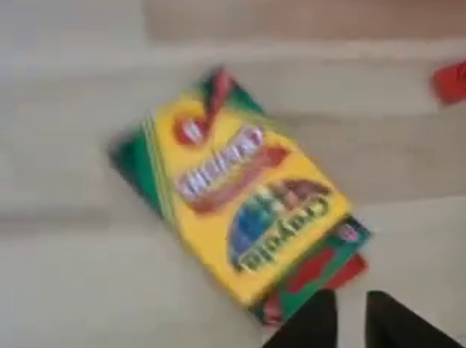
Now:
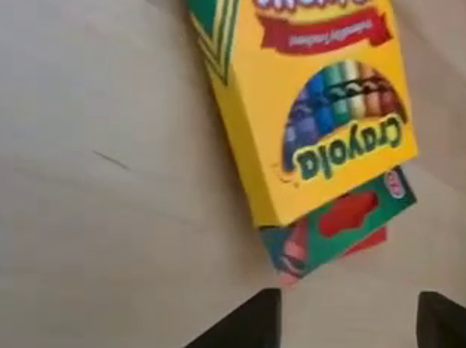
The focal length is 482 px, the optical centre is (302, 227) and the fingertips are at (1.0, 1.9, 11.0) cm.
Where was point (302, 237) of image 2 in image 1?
[274, 301]
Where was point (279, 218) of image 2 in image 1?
[242, 300]
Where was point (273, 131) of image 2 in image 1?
[220, 255]
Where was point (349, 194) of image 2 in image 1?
[308, 258]
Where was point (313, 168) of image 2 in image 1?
[256, 261]
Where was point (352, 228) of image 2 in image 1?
[314, 279]
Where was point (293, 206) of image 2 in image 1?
[250, 289]
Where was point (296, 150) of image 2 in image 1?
[239, 258]
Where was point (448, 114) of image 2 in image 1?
[399, 149]
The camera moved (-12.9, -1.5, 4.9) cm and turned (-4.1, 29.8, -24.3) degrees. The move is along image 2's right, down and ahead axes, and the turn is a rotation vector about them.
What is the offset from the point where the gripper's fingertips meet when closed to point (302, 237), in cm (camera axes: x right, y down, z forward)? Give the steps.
Same point in image 1: (274, 301)
Lens distortion: small
With the camera's turn undone = (274, 301) rotated by (4.1, -29.8, 24.3) degrees = (-31, 196)
Disparity in x = -31 - 302 = -333 px
Pixels from centre = -31 - 302 = -333 px
Depth = (focal length * move right - pixels from centre * move ahead) / disparity = (482 * (-12.9) - (-333) * 4.9) / (-333) = (-6217.8 - (-1631.7)) / (-333) = -4586.1 / (-333) = 13.8 cm
Right of the camera = (x - centre x) * depth / focal length = (302 - 302) * 13.8 / 482 = 0.0 cm
Down from the camera = (y - centre y) * depth / focal length = (237 - 227) * 13.8 / 482 = 0.3 cm
From the fingertips = (right, down, depth) - fingertips = (0.0, 0.3, 13.8) - (1.0, 1.9, 11.0) = (-1.0, -1.6, 2.8) cm
Would the fingertips close on that exact spot? no
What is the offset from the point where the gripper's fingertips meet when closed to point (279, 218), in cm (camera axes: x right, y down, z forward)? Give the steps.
Same point in image 1: (242, 300)
Lens distortion: small
With the camera's turn undone = (242, 300) rotated by (4.1, -29.8, 24.3) degrees = (-76, 178)
Disparity in x = -76 - 279 = -355 px
Pixels from centre = -76 - 302 = -378 px
Depth = (focal length * move right - pixels from centre * move ahead) / disparity = (482 * (-12.9) - (-378) * 4.9) / (-355) = (-6217.8 - (-1852.2)) / (-355) = -4365.6 / (-355) = 12.3 cm
Right of the camera = (x - centre x) * depth / focal length = (279 - 302) * 12.3 / 482 = -0.6 cm
Down from the camera = (y - centre y) * depth / focal length = (218 - 227) * 12.3 / 482 = -0.2 cm
From the fingertips = (right, down, depth) - fingertips = (-0.6, -0.2, 12.3) - (1.0, 1.9, 11.0) = (-1.6, -2.1, 1.3) cm
Would the fingertips close on that exact spot? no
